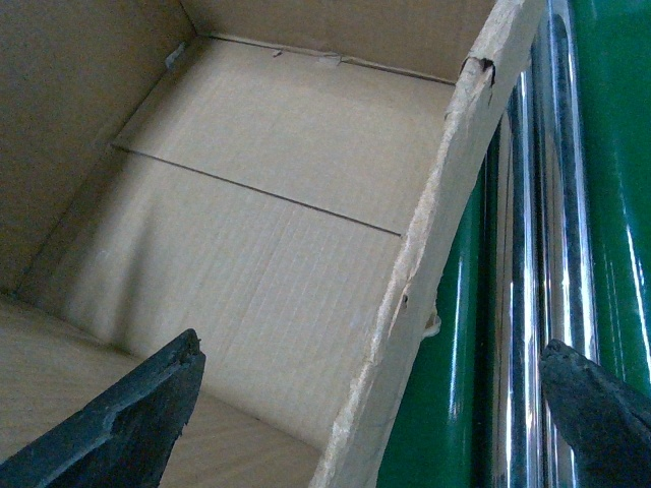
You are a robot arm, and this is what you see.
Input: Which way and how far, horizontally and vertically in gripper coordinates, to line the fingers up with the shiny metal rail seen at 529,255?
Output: right by 13 cm and down by 8 cm
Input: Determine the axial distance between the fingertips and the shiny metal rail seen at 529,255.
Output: approximately 18 cm
